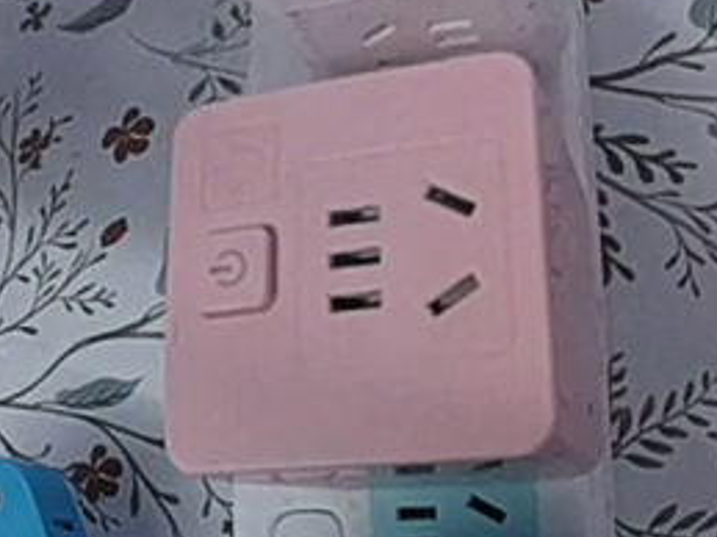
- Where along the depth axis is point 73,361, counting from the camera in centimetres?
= 25.5
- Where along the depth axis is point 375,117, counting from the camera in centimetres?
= 13.9
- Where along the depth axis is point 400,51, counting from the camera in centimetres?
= 18.6
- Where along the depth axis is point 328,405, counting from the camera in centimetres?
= 13.0
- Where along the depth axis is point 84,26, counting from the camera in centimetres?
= 28.9
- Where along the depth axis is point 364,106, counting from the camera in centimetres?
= 14.0
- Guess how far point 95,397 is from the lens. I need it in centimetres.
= 25.0
